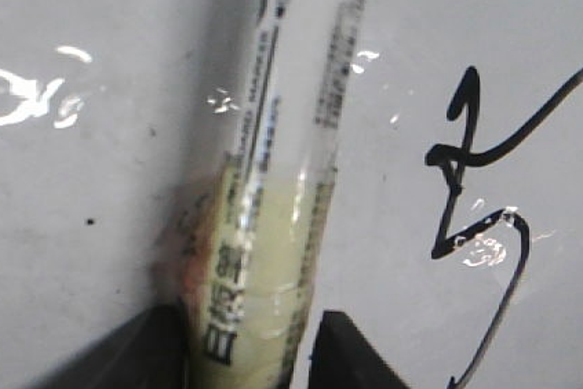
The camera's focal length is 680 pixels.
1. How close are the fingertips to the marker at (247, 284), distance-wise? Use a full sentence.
Measured at the fingertips, my distance to the marker is 1.0 in.
